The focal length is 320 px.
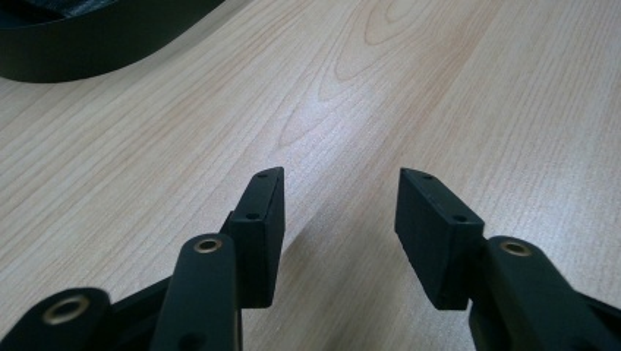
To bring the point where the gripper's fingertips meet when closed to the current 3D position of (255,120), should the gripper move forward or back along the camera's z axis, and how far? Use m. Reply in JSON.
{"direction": "forward", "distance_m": 0.032}

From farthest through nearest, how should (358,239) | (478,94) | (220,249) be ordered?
1. (478,94)
2. (358,239)
3. (220,249)

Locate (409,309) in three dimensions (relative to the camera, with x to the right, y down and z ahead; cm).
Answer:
(3.2, 4.4, 10.3)

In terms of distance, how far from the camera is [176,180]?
132 mm

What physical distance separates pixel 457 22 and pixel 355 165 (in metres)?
0.107

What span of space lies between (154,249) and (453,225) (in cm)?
10.3

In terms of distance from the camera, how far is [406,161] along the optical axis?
0.428ft

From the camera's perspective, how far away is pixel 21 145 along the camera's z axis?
145 millimetres

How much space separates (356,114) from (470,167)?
0.052 metres

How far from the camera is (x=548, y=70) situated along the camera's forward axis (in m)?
0.150

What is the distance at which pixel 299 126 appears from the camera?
0.142 metres

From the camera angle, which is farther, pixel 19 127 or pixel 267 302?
pixel 19 127

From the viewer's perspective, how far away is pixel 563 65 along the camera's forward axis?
0.495ft

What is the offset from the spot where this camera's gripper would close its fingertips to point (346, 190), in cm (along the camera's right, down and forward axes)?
(0.4, -0.2, 1.2)

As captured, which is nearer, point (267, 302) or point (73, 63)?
point (267, 302)

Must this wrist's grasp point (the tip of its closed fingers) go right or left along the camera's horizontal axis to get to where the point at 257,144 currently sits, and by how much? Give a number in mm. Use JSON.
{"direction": "left", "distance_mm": 33}

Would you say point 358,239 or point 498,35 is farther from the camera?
point 498,35

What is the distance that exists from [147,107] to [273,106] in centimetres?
6.1

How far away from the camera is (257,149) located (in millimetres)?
137

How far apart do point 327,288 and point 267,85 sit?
99 millimetres

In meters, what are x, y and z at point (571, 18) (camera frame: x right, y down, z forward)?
(0.137, -0.083, 0.166)

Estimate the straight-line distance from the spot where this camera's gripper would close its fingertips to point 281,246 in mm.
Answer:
27

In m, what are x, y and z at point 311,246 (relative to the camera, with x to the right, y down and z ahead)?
(0.000, 0.026, 0.115)

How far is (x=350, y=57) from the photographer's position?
162 mm

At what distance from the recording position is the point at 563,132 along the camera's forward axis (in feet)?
0.436

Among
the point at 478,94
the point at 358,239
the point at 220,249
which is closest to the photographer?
the point at 220,249

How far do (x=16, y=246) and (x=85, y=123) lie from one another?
60 mm
